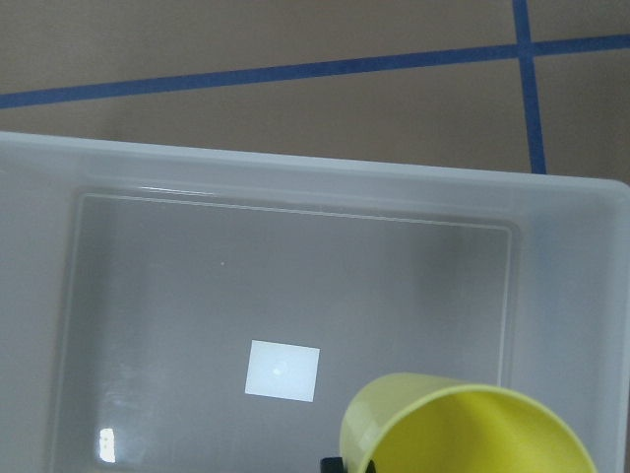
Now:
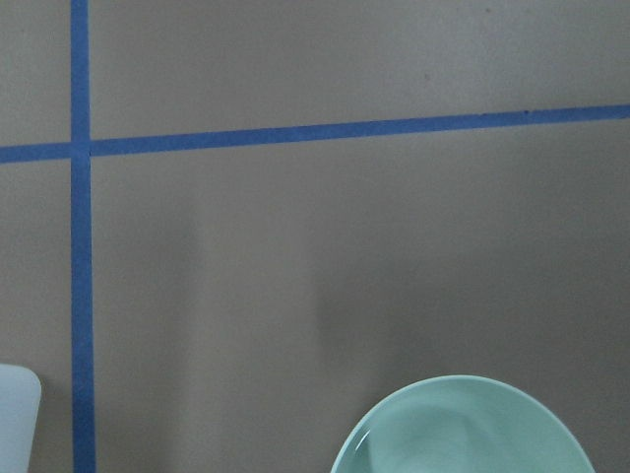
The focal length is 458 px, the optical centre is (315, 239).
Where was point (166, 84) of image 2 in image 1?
out of view
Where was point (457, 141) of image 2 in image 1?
out of view
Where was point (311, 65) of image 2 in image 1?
out of view
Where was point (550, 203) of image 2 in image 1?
out of view
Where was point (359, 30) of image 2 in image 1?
out of view
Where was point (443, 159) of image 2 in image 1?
out of view
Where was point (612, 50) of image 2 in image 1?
out of view
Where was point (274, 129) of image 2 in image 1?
out of view
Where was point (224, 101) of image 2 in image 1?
out of view
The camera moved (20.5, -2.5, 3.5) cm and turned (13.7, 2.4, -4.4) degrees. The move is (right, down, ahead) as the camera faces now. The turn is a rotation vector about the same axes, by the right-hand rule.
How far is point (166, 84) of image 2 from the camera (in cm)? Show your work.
Same point in image 1: out of view, so can't triangulate
Estimated depth ≈ 26.1 cm
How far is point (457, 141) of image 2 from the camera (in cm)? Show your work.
Same point in image 1: out of view, so can't triangulate
Estimated depth ≈ 27.2 cm
